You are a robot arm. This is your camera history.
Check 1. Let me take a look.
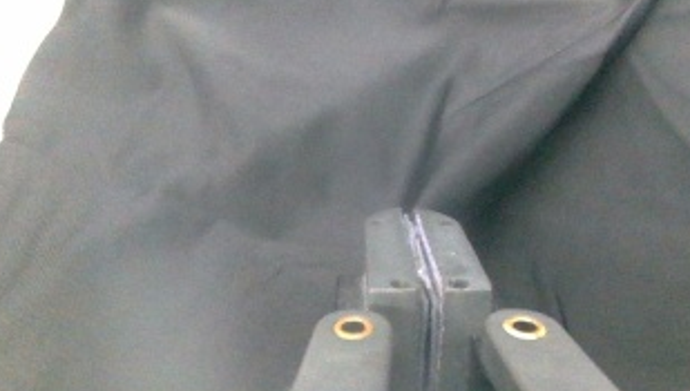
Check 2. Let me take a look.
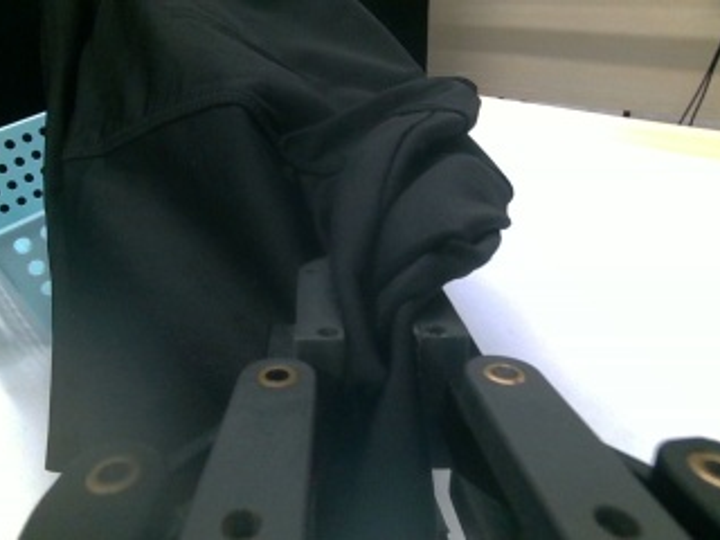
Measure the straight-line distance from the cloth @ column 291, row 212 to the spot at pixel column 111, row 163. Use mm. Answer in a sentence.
I get 71 millimeters.
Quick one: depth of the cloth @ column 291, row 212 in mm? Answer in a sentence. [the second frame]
It's roughly 158 millimeters from the lens.
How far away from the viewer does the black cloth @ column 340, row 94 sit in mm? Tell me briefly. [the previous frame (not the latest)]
175 millimeters or so.
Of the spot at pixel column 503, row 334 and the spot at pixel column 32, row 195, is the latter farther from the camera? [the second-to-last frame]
yes
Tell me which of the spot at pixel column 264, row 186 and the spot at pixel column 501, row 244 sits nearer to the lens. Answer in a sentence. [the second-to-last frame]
I'd say the spot at pixel column 501, row 244.
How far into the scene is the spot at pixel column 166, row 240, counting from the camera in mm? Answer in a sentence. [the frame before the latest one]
It's roughly 165 millimeters from the lens.
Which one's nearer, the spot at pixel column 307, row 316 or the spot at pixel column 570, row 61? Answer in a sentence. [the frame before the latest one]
I'd say the spot at pixel column 307, row 316.
